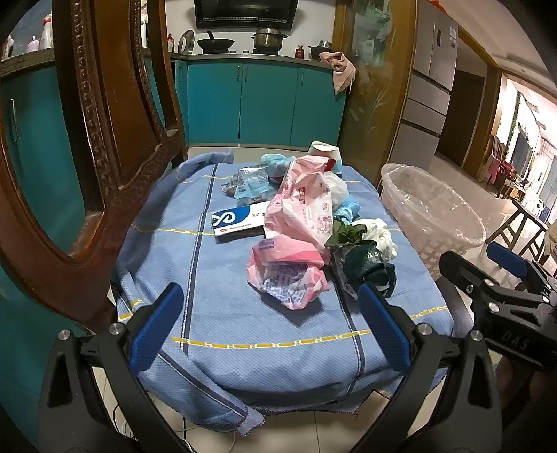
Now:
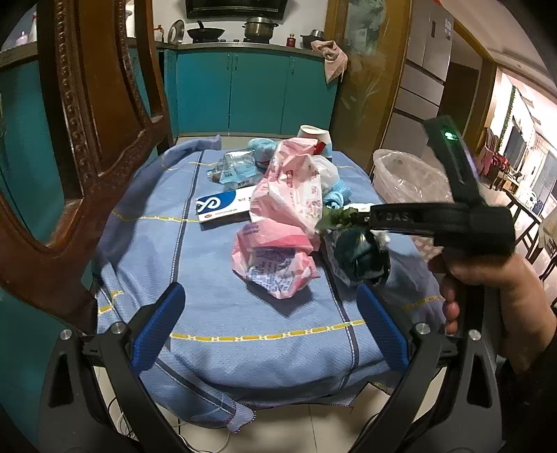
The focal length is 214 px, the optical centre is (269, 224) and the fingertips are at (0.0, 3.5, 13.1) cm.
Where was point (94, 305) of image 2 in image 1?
[113, 312]
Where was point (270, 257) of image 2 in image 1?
[284, 270]
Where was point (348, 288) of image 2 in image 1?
[356, 301]
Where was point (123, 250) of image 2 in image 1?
[141, 260]
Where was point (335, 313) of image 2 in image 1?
[343, 323]
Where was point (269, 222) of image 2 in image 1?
[284, 239]
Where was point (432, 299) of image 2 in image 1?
[435, 310]
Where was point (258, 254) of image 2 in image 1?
[273, 268]
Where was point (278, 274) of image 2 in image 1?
[291, 286]
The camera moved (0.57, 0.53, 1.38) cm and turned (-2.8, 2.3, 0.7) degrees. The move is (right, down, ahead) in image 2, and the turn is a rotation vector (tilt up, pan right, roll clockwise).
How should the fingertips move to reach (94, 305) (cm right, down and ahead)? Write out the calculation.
In image 1: (113, 312)
Lens distortion: too large to triangulate
Depth by eye ≈ 13.1 cm
Right of the camera ≈ -15.5 cm
Down from the camera ≈ 7.1 cm
From the fingertips = (right, down, depth) − fingertips = (-15.5, 7.1, 13.1) − (0.0, 3.5, 13.1) = (-15.5, 3.6, 0.0) cm
If I closed now, would that point be between the fingertips? no
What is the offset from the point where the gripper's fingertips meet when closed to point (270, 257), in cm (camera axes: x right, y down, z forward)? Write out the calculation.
In image 1: (284, 270)
Lens distortion: small
With the camera's turn undone = (284, 270) rotated by (2.8, -2.3, -0.7) degrees = (276, 259)
Shift in x = 276 − 270 = 6 px, too small to triangulate
Depth by eye ≈ 18.8 cm
Right of the camera = (x − centre x) × depth ÷ focal length = (270 − 269) × 18.8 ÷ 214 = 0.1 cm
Down from the camera = (y − centre y) × depth ÷ focal length = (257 − 224) × 18.8 ÷ 214 = 2.9 cm
From the fingertips = (right, down, depth) − fingertips = (0.1, 2.9, 18.8) − (0.0, 3.5, 13.1) = (0.1, -0.6, 5.7) cm
If I closed now, would that point be between the fingertips? no
